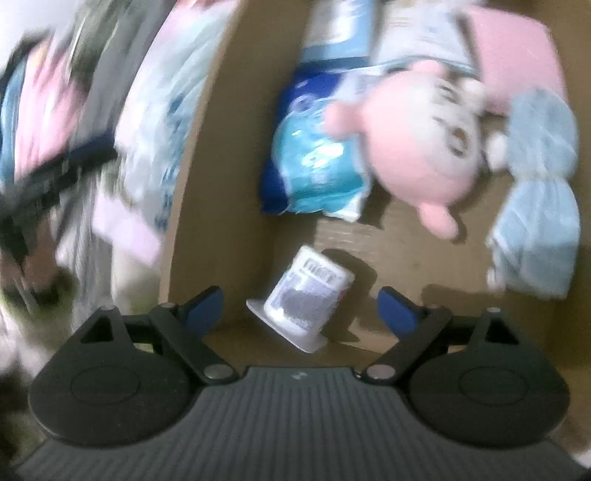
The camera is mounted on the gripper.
Query: What distance separates the surface at column 275, row 346 from the camera (cm)? Round it.
Result: 22 centimetres.
Query: Tell me how far it is between the surface at column 153, row 135 and the surface at column 261, row 125. (Unit: cm) Round it.
Result: 11 centimetres.
Query: What is the direct line distance between the surface at column 194, row 172 and the surface at column 297, row 360 (cm)? Round it.
Result: 17 centimetres.
